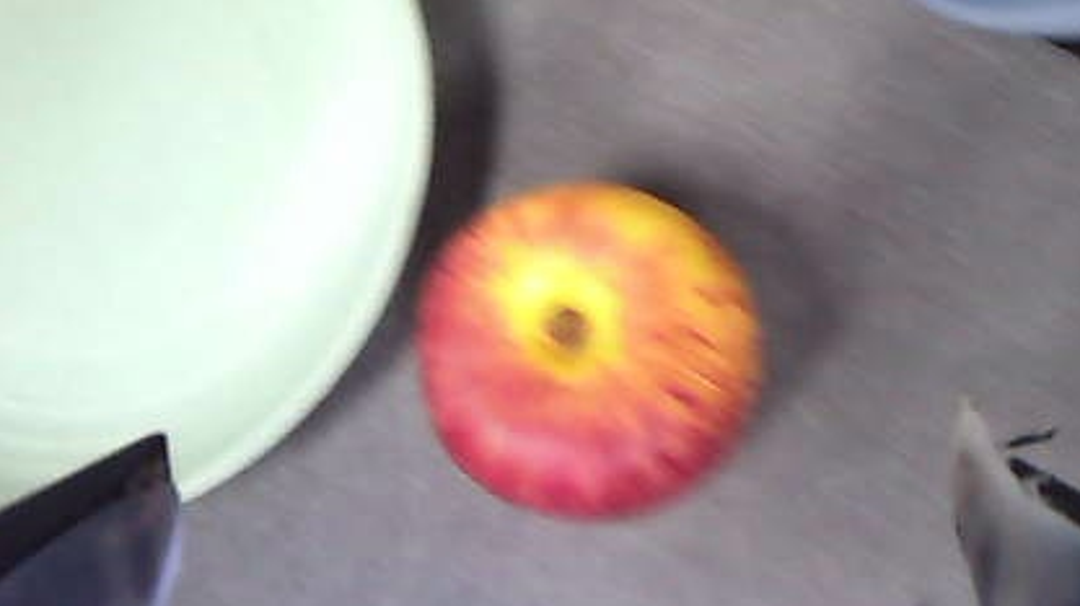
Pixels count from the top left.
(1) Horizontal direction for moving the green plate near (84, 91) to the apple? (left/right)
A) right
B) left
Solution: A
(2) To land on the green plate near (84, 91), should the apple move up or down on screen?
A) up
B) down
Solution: A
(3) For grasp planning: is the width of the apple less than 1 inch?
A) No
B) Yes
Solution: A
